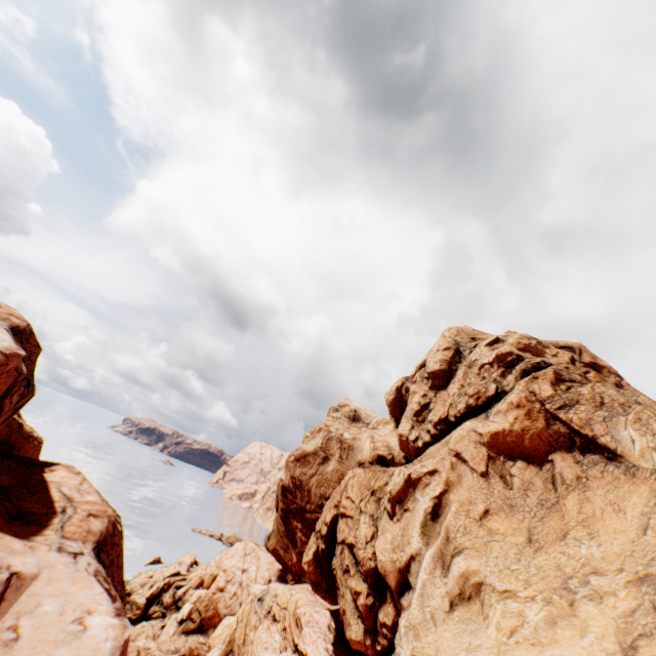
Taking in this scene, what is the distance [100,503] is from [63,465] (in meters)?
5.09

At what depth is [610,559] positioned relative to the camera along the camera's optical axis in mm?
12367

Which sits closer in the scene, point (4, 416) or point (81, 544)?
point (81, 544)

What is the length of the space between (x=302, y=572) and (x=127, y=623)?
73.8 ft

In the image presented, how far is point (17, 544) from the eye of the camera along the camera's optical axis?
1428cm

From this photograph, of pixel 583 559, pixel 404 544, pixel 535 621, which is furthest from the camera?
pixel 404 544

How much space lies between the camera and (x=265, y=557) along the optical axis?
134ft

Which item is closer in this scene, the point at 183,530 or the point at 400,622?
the point at 400,622

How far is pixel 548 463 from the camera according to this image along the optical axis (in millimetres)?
17172

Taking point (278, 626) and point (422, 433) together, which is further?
point (278, 626)

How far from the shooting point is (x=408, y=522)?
16.0 m

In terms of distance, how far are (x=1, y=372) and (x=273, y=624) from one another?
89.1ft

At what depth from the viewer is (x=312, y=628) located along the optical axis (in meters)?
21.5

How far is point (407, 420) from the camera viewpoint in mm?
23797

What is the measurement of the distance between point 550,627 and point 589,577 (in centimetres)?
279

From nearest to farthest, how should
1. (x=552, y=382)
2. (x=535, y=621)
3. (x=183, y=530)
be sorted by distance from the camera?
(x=535, y=621) < (x=552, y=382) < (x=183, y=530)

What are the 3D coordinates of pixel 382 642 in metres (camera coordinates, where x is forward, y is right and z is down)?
(15.72, 2.63, 15.06)

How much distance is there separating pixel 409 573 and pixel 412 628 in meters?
2.88

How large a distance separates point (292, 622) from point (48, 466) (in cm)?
2096

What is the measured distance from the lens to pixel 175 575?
41.1m

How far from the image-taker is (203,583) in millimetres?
40781

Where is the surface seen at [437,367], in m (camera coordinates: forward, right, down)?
(22.89, 7.62, 2.75)

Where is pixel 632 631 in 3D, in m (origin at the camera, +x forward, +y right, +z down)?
(10.20, 9.48, 9.45)
